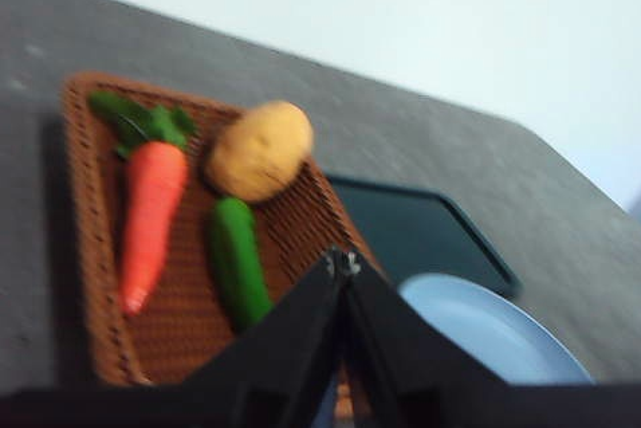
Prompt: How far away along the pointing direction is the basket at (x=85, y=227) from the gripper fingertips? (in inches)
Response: 6.5 inches.

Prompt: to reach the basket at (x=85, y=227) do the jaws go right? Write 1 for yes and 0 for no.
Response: 0

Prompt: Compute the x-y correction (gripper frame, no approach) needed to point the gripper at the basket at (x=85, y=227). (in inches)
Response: 5.2 inches left, then 3.1 inches down.

